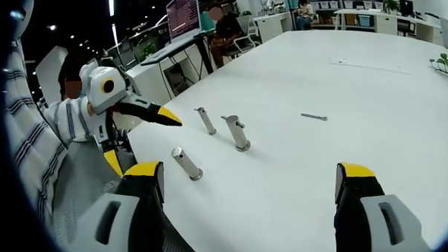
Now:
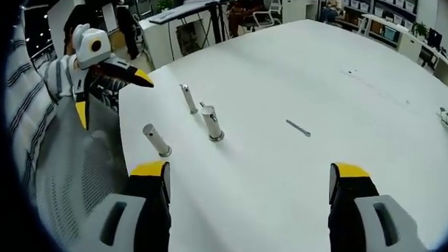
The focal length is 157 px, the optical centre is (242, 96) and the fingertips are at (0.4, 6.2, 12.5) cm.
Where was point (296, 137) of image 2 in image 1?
[315, 126]
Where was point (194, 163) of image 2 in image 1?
[229, 176]
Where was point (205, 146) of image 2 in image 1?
[234, 157]
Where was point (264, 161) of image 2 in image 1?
[294, 153]
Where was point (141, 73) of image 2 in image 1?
[164, 111]
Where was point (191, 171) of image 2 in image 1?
[229, 183]
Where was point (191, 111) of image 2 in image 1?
[210, 132]
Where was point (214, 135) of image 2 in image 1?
[241, 145]
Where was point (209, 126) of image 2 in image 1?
[235, 136]
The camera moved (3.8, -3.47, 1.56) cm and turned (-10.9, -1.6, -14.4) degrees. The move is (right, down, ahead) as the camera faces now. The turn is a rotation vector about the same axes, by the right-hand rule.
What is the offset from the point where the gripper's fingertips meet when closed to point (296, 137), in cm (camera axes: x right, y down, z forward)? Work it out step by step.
Match in image 1: (315, 126)
Lens distortion: small
Without the rotation = (315, 126) rotated by (10.9, 1.6, 14.4) degrees = (312, 114)
Disparity in y = 114 - 137 = -23 px
Pixels from centre = 114 - 96 = 18 px
Depth = (focal length · move down - pixels from centre · move ahead) / disparity = (157 · (-3.47) - 18 · 1.56) / (-23) = (-544.79 - 28.08) / (-23) = -572.87 / (-23) = 24.9 cm
Right of the camera ≈ 9.2 cm
Down from the camera ≈ 7.1 cm
Offset = (right, down, depth) - fingertips = (9.2, 7.1, 24.9) - (0.4, 6.2, 12.5) = (8.8, 0.9, 12.4) cm
Between the fingers? no
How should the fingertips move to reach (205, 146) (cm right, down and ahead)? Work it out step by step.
Match in image 1: (234, 157)
Lens distortion: small
Without the rotation = (234, 157) rotated by (10.9, 1.6, 14.4) degrees = (228, 122)
Disparity in y = 122 - 146 = -24 px
Pixels from centre = 122 - 96 = 26 px
Depth = (focal length · move down - pixels from centre · move ahead) / disparity = (157 · (-3.47) - 26 · 1.56) / (-24) = (-544.79 - 40.56) / (-24) = -585.35 / (-24) = 24.4 cm
Right of the camera ≈ -6.1 cm
Down from the camera ≈ 8.3 cm
Offset = (right, down, depth) - fingertips = (-6.1, 8.3, 24.4) - (0.4, 6.2, 12.5) = (-6.5, 2.1, 11.9) cm
Between the fingers? no
